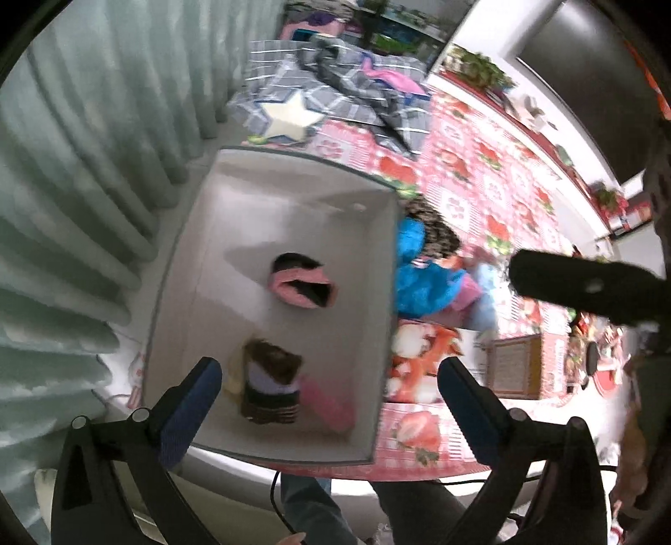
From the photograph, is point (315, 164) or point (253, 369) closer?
point (253, 369)

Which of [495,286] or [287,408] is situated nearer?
[287,408]

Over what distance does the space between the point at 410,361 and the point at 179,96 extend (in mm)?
953

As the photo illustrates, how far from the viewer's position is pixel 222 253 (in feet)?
0.964

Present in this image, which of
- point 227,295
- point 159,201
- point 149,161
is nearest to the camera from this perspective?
point 227,295

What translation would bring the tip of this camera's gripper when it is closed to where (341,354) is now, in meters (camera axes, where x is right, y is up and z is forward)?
(0.014, -0.046, 0.166)

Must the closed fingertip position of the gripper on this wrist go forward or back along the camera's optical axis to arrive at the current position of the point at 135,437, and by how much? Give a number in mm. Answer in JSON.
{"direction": "back", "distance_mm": 80}

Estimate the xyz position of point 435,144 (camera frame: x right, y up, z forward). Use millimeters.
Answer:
(227, 302, 455)

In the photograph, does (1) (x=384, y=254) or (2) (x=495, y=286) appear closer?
(1) (x=384, y=254)

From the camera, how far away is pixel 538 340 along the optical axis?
0.691 feet

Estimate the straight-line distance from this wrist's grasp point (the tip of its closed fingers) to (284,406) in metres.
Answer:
0.109

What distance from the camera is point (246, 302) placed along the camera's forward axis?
0.943ft

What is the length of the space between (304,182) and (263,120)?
0.175 meters

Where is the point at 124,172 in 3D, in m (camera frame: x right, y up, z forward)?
(-0.574, 0.317, 0.500)

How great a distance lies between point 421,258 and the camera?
36.5 cm

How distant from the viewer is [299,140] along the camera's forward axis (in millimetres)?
366

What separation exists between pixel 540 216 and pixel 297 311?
2.238ft

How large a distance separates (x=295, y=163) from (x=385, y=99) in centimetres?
26.8

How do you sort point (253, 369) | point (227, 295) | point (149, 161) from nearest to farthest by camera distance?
point (253, 369), point (227, 295), point (149, 161)

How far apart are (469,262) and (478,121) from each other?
0.457 metres

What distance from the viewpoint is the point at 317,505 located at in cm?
37.3

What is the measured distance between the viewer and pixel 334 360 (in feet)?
0.960

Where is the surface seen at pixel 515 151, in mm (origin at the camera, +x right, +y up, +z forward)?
(537, 389, 523)

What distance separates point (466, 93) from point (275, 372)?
197.3 centimetres

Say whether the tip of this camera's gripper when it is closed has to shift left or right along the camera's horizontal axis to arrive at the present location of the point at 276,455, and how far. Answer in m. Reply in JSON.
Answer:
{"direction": "left", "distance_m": 0.043}

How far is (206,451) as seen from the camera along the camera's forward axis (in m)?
0.639

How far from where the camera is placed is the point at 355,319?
0.311 metres
